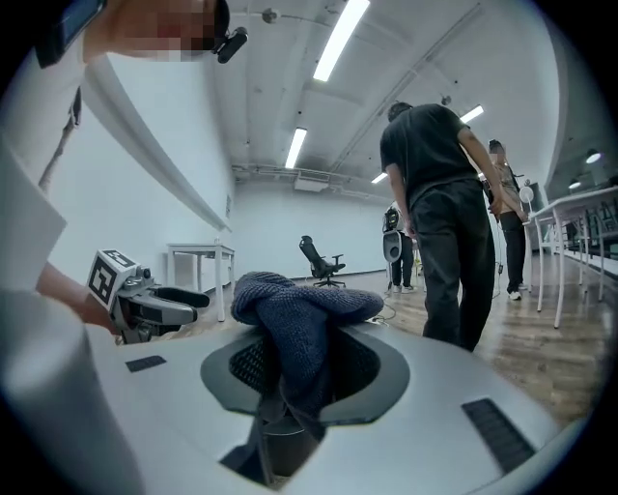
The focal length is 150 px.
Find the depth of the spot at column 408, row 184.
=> 0.617 meters.
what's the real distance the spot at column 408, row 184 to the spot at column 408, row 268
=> 1.755 meters.
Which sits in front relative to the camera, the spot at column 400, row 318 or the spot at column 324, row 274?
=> The spot at column 400, row 318.
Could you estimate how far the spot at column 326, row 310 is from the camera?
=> 0.081 meters.
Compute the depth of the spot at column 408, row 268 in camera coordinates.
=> 1.910 meters.
